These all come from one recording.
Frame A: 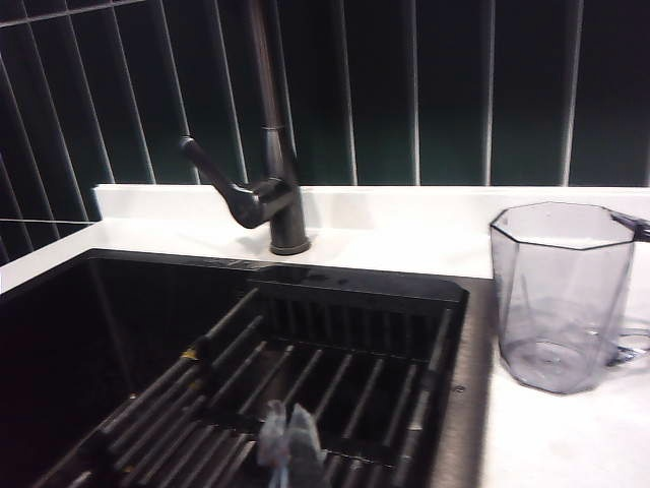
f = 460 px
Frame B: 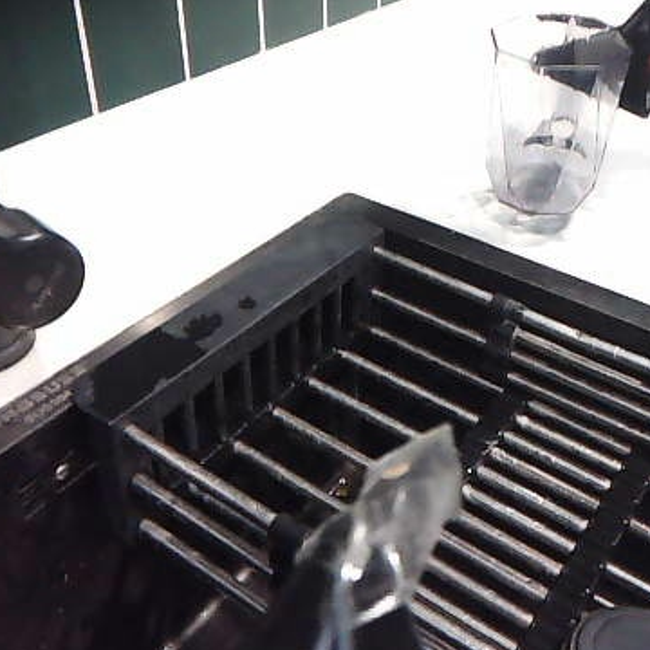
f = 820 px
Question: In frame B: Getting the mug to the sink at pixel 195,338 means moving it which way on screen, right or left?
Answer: left

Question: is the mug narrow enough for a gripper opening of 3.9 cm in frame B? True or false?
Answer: False.

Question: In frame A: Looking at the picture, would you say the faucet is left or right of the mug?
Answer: left

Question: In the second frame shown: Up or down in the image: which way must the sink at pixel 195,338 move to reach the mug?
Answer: up

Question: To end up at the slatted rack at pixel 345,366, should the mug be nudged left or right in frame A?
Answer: left

